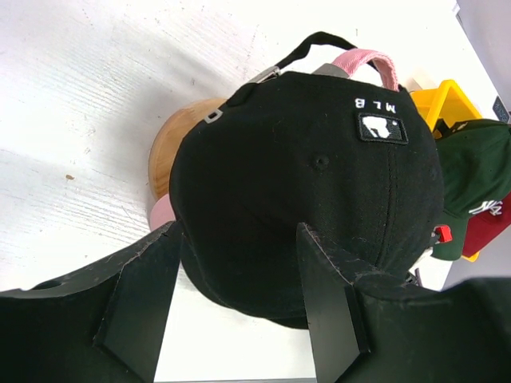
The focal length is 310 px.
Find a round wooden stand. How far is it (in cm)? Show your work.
Pixel: (185, 119)
Endpoints: (149, 184), (201, 100)
Span in pixels = sqrt((201 - 149)^2 + (184 - 100)^2) = 99 px
Physical span: about 10.2 cm
Distance from the camera = focal length * physical span / span in pixels = 310 * 10.2 / 99 = 31.9 cm
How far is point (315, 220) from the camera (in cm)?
15.1
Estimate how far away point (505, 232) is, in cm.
75.7
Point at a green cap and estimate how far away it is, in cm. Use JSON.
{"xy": [474, 149], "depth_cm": 45.2}
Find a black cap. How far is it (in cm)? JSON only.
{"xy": [330, 153], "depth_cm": 15.2}
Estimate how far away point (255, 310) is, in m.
0.171
